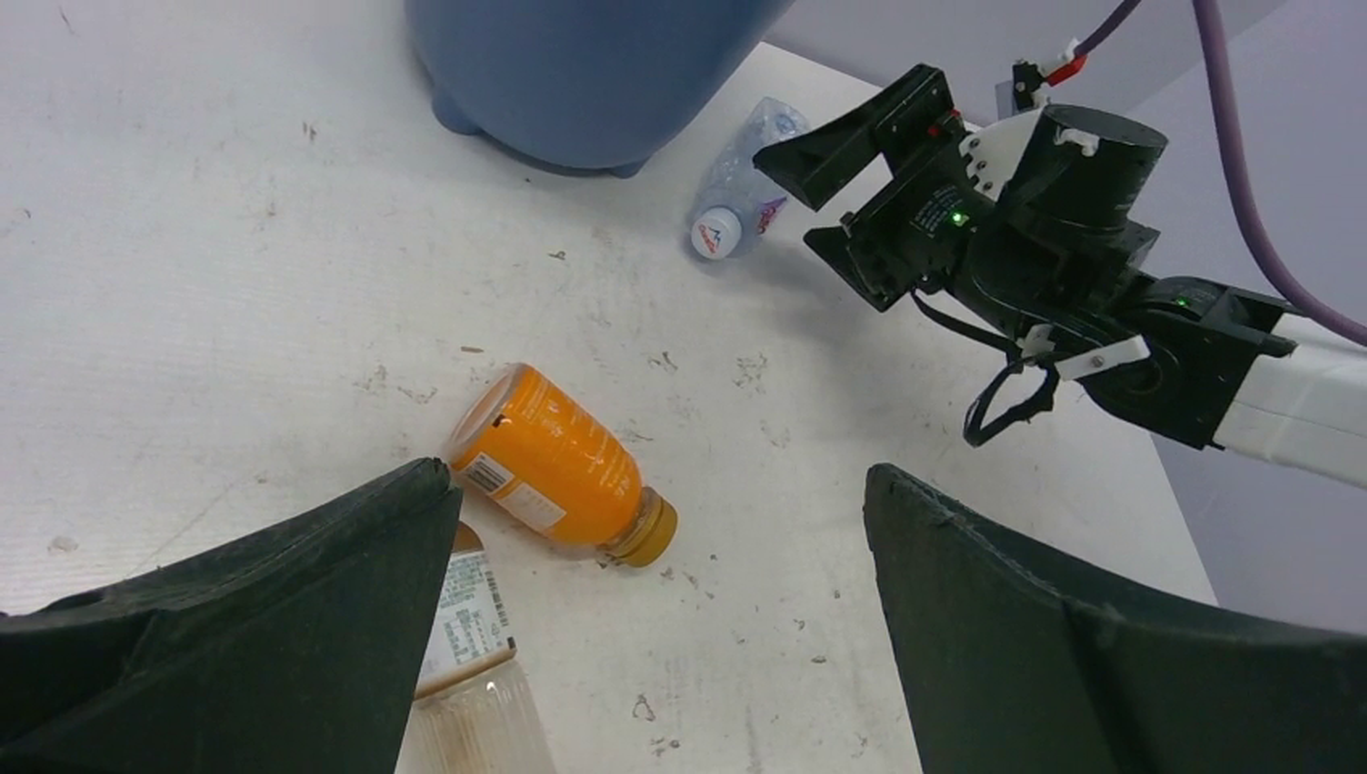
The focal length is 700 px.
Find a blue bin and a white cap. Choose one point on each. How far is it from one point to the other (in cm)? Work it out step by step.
Blue bin: pixel (581, 79), depth ≈ 37.9 cm
White cap: pixel (719, 229), depth ≈ 47.5 cm
Gap across the image ≈ 10.1 cm
Depth gap = 47.5 - 37.9 = 9.6 cm
Distance = √(gap across the image² + depth gap²) = √(10.1² + 9.6²) = 13.9 cm
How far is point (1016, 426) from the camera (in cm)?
61.9
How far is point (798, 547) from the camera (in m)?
0.449
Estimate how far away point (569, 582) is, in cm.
36.8
